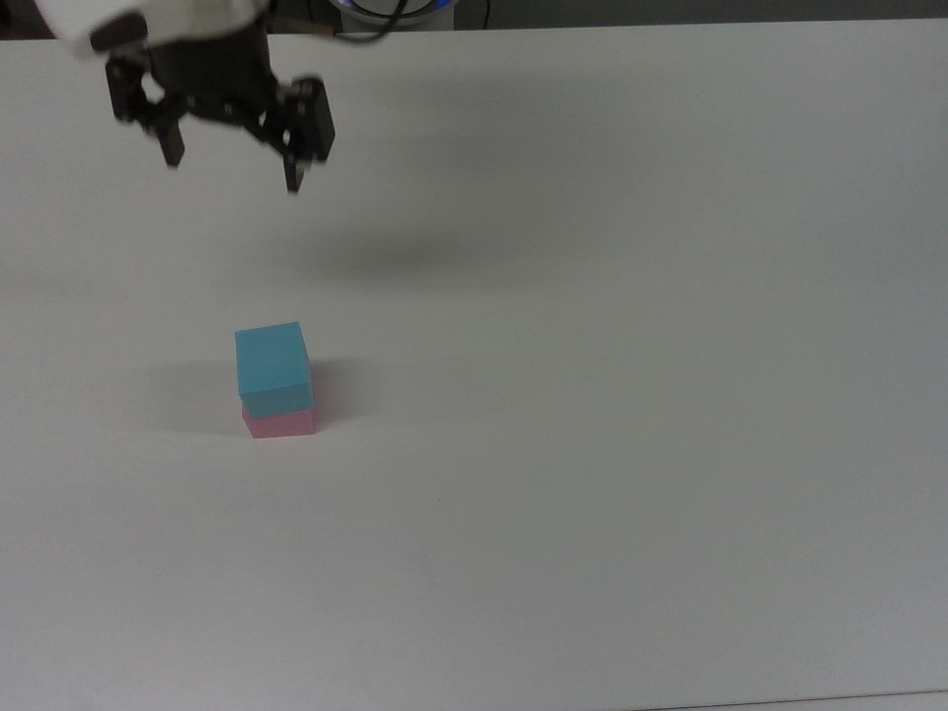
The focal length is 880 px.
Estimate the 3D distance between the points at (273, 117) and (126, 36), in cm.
14.2
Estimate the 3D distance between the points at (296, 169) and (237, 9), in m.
0.157
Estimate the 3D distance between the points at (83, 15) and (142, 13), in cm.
3.0
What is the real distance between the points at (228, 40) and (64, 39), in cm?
9.2
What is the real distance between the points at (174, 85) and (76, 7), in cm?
8.7
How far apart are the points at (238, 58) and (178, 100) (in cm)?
7.2
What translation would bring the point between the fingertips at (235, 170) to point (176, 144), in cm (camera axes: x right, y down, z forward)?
-4.1, -1.6, -1.3
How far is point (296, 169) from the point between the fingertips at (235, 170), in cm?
5.8
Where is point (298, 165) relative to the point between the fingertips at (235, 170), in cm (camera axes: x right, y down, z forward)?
5.4, 0.3, -3.1
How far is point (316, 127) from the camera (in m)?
0.597
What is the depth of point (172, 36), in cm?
51.4
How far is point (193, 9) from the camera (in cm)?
48.5
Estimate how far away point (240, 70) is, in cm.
54.4
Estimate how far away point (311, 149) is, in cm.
61.4
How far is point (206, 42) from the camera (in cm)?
51.5
